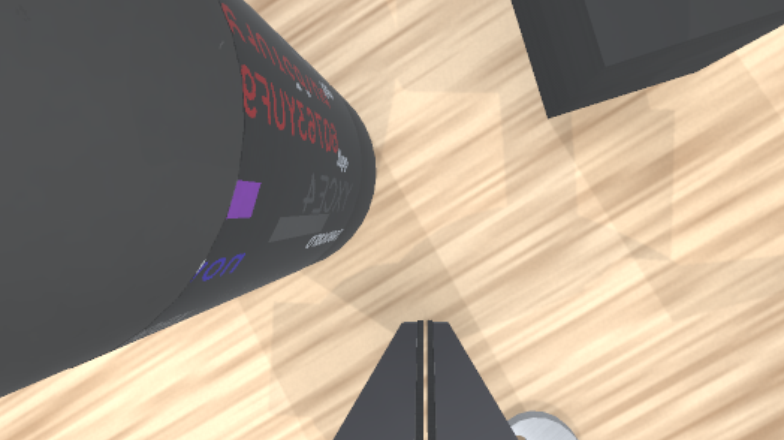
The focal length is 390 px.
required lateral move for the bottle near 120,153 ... Left.
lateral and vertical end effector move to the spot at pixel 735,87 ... Right by 3 inches, then up by 2 inches.
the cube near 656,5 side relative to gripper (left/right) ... Right.
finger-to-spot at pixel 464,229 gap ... 1 inch.
